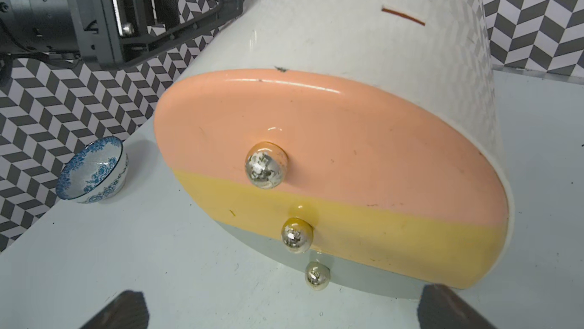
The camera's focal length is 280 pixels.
Q: Tell me how to nudge the arm so it's aiming right at the knob located at (267, 160).
A: 0.002 m left, 0.017 m up
Q: Camera-to-knob located at (267, 160) range?
A: 0.133 m
